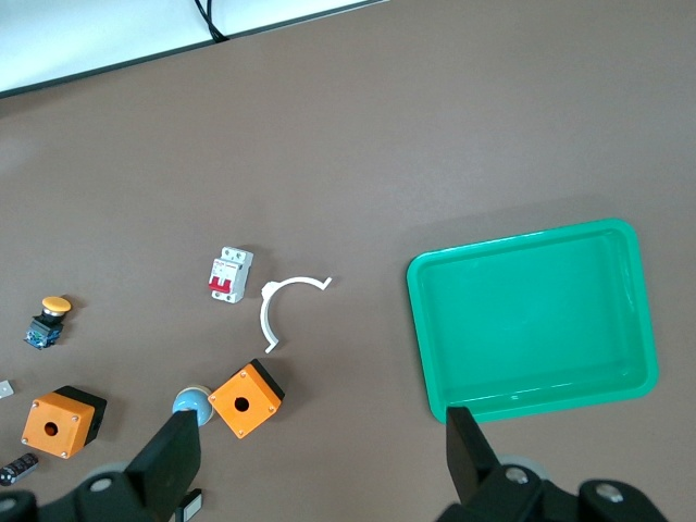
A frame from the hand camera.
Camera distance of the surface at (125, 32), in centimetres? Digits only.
65
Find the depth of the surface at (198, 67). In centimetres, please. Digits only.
65
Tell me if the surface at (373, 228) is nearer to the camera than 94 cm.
yep
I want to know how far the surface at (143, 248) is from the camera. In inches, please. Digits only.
26
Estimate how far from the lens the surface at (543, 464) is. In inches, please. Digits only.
25
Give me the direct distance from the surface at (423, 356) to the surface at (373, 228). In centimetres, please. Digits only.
20
